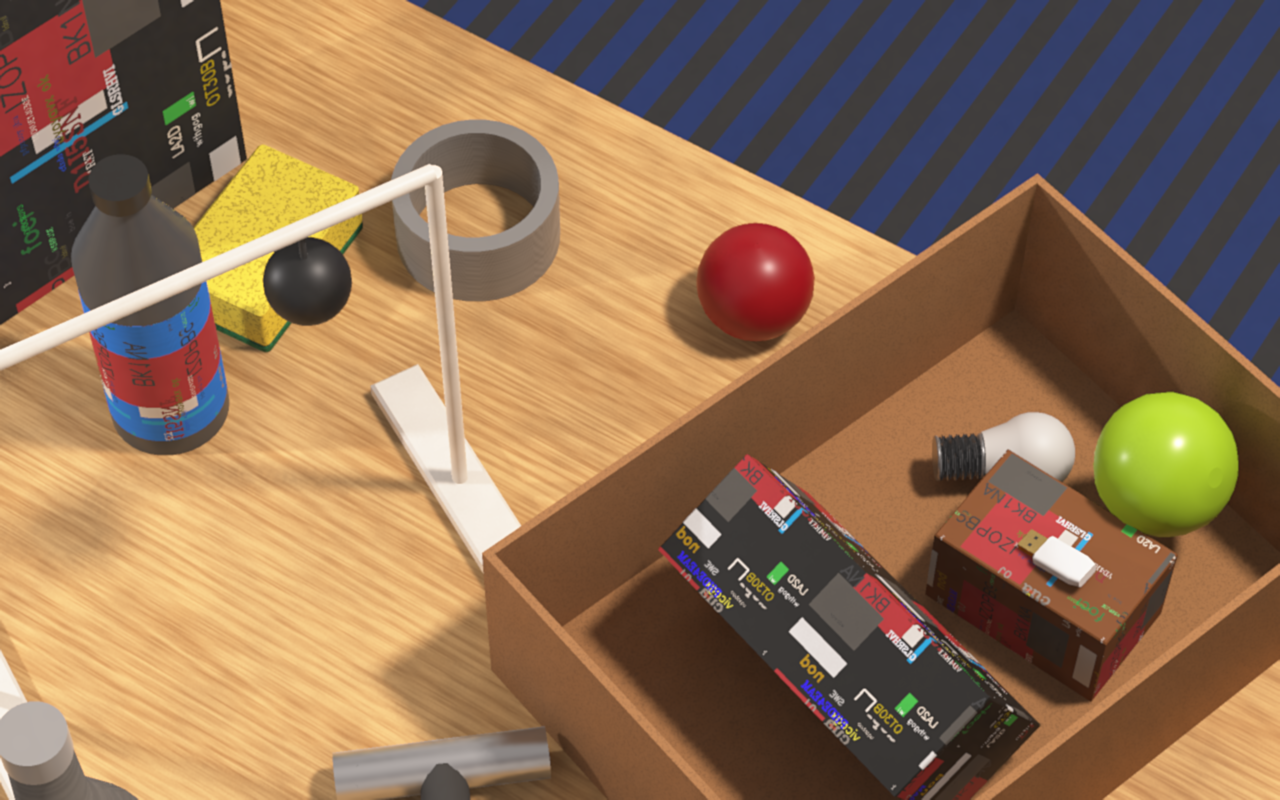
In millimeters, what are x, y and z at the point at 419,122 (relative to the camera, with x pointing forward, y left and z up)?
(1820, 132, 166)

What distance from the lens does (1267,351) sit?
8.683 ft

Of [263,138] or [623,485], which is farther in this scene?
[263,138]

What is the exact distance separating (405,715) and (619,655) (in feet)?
0.386

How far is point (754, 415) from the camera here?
5.260ft

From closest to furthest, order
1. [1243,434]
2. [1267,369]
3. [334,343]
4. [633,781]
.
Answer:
[633,781] → [1243,434] → [334,343] → [1267,369]

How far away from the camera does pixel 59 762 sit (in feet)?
4.107

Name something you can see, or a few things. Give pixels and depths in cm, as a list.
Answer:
- ball (755, 281): 167.9 cm
- bottle (162, 339): 159.8 cm

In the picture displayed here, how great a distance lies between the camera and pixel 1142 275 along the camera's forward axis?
5.275ft

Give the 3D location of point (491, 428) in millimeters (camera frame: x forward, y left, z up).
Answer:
(1697, 83, -16)

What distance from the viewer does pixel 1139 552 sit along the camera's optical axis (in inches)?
62.02

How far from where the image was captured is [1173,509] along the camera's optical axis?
1.561 m

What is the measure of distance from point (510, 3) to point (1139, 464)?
142.6 centimetres

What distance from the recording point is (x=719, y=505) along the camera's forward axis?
60.78 inches

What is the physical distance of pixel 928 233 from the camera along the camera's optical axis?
2718 mm

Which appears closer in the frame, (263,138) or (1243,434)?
(1243,434)

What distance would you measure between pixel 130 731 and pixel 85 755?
2.6 cm

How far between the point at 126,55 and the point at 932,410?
0.487 m
